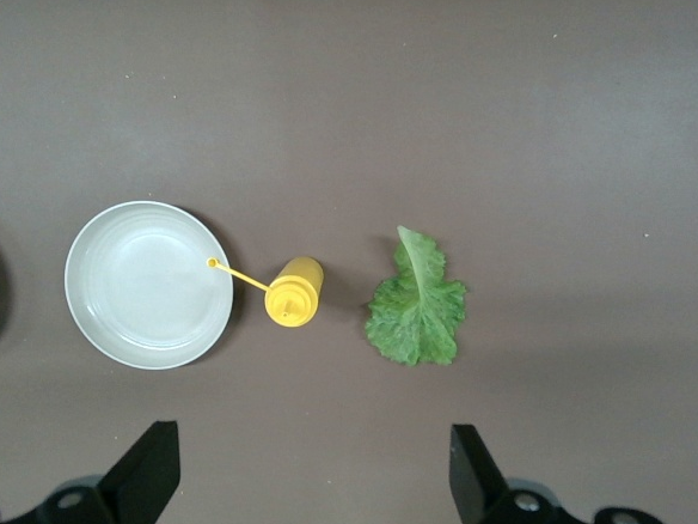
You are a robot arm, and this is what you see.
Operator: The spot at pixel 300,162 is how far from the camera? (Unit: centimetres) Just the number.
Robot: 53.4
Operator: Which is farther away in this picture, the green lettuce leaf seen at 417,306 or the yellow squeeze bottle seen at 293,291?
Robot: green lettuce leaf
Operator: depth of the beige plate seen at 145,286
(Unit: centimetres) Just the number.
Robot: 55.2
